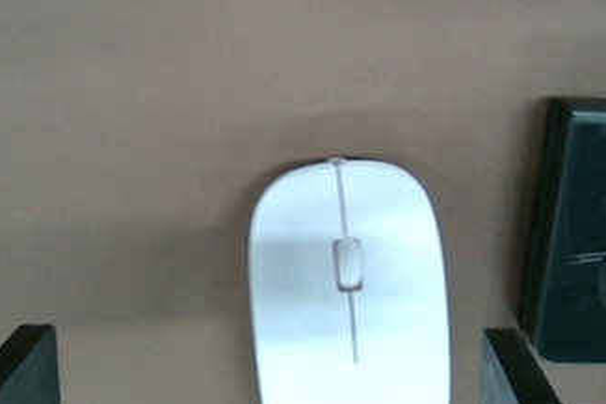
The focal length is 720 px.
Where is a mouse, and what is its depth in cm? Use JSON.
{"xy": [348, 263], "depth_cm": 20.4}
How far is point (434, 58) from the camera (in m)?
0.213
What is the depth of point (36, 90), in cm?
20.7
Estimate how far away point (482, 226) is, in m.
0.227
